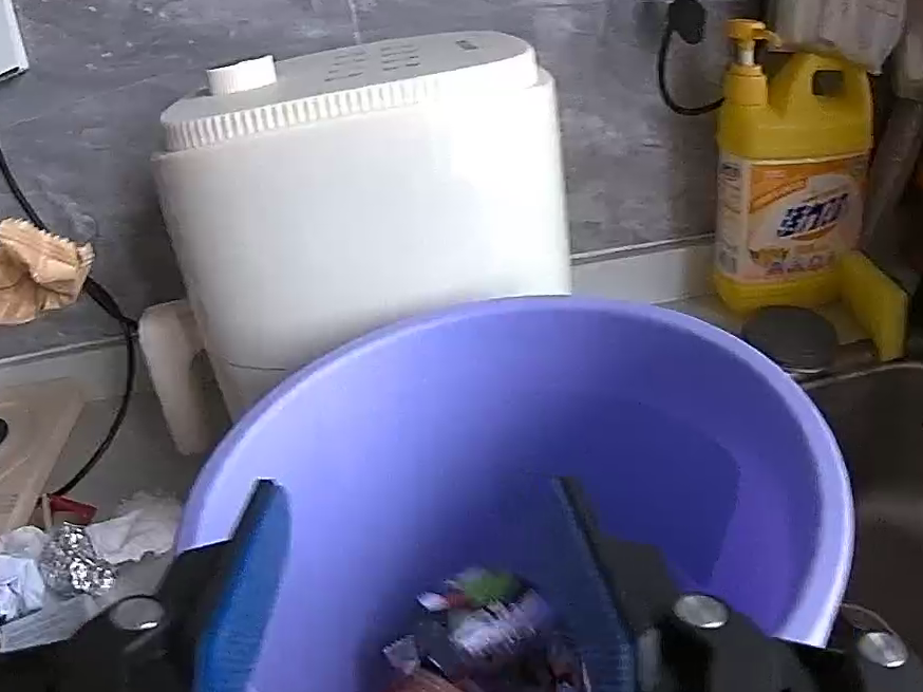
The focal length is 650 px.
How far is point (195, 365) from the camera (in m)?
0.411
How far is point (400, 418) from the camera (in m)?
0.261
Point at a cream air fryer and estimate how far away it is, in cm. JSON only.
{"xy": [346, 190], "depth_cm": 25.9}
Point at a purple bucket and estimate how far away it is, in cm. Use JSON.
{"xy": [411, 444], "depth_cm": 26.6}
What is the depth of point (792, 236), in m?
0.453
